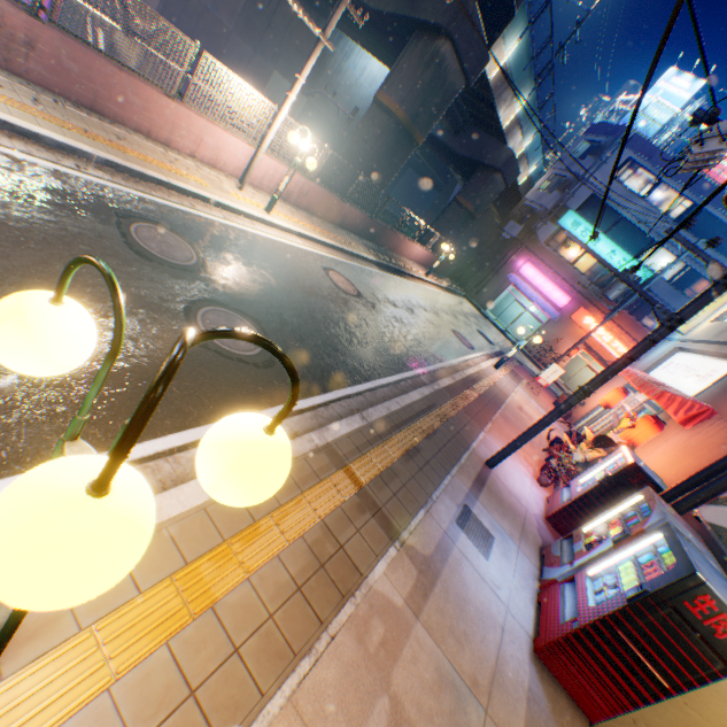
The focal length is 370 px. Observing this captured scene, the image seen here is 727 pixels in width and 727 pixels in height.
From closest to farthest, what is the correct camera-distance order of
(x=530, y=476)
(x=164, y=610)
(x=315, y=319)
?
(x=164, y=610) → (x=315, y=319) → (x=530, y=476)

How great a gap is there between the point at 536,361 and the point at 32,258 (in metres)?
31.1

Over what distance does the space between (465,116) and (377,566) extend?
29329 millimetres

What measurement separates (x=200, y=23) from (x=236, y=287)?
18.0 metres

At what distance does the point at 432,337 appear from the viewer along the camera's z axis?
537 inches

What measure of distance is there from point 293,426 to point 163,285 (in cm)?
281

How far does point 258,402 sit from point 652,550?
539 cm

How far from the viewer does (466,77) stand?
1632 cm

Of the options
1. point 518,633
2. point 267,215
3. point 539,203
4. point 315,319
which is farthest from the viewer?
point 539,203

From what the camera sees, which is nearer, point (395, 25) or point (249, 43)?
point (395, 25)

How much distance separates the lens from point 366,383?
7.33 m

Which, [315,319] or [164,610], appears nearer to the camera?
[164,610]

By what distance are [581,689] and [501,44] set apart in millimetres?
23360

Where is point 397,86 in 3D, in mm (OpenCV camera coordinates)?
(1418, -11392, 15165)

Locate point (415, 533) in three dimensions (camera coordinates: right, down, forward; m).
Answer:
(0.65, 2.15, 4.64)

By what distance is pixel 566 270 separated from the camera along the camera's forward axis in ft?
93.9

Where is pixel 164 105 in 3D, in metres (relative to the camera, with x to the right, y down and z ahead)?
(-4.45, -5.78, 8.25)

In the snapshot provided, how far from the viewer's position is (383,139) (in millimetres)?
16037

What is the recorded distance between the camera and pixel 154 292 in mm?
5081

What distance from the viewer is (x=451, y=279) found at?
3257 centimetres

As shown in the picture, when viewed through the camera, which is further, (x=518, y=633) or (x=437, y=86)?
(x=437, y=86)

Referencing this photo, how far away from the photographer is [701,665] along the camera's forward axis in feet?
12.1

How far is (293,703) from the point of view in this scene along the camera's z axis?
8.28 feet
